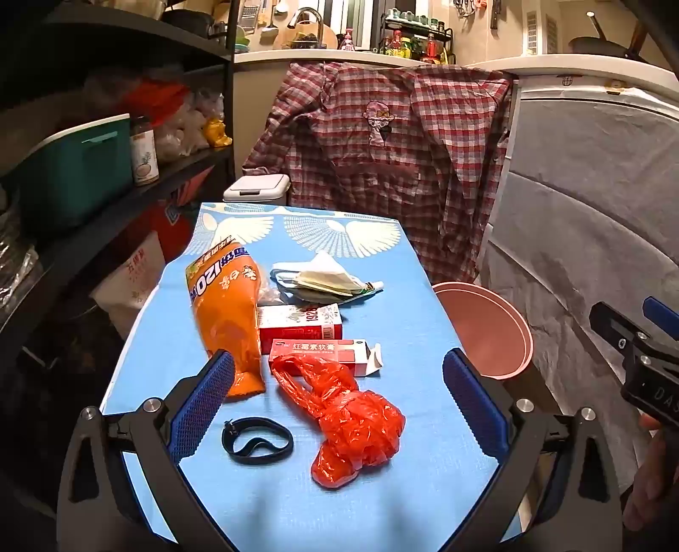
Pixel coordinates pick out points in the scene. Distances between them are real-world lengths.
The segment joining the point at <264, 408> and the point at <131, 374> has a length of 184 mm.
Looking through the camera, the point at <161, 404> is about 62 mm away.
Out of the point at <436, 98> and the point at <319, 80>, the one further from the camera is the point at <319, 80>.
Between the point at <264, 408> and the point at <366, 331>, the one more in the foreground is the point at <264, 408>.
